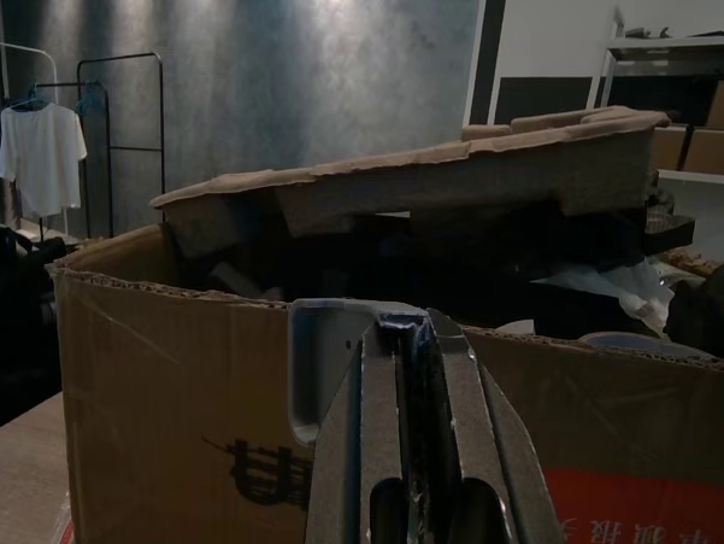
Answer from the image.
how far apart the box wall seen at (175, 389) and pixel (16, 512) Roughly 199 mm in a straight line.
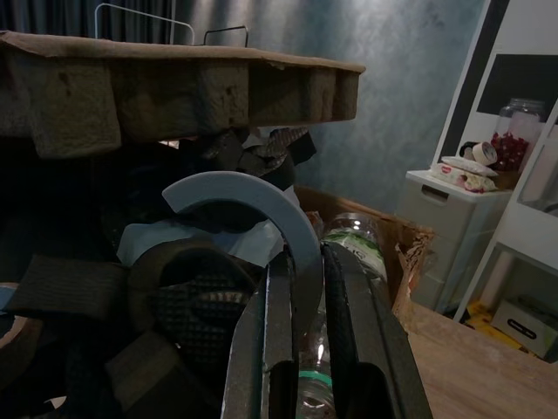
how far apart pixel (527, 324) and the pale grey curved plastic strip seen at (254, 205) Roughly 1457 mm in a straight line.
